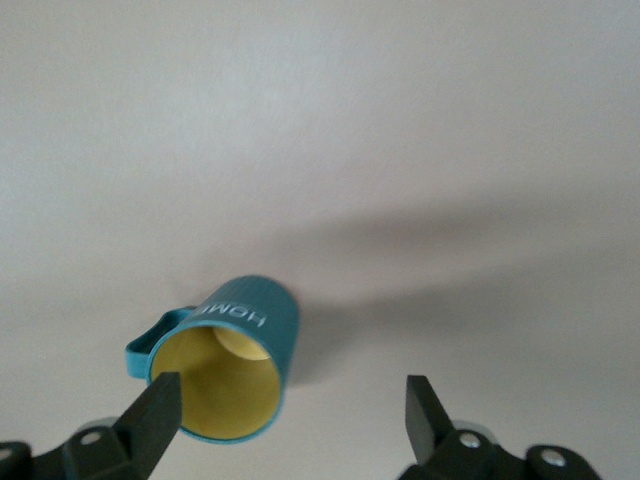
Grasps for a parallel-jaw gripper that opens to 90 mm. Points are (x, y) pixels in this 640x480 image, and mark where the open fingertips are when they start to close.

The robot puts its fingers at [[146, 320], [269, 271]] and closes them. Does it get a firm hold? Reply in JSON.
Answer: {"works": false, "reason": "slips"}

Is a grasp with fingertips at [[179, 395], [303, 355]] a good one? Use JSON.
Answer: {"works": true}

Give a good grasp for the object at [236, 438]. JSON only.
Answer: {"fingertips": [[165, 325], [291, 394]]}

